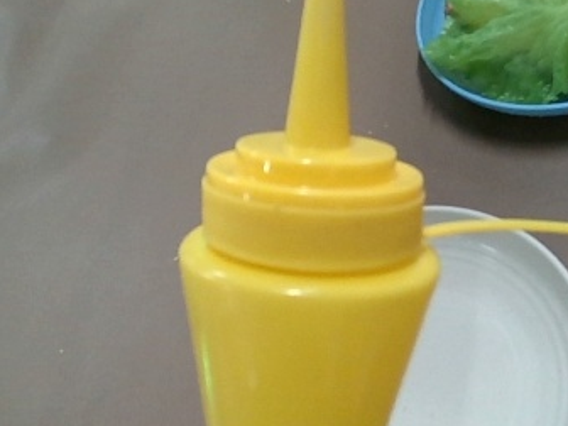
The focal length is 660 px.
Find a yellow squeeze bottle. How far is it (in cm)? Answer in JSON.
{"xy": [310, 269], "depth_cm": 9.0}
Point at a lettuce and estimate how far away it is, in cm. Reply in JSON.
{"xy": [540, 16], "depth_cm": 37.8}
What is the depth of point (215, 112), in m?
0.525
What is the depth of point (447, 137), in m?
0.421
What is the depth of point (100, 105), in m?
0.596
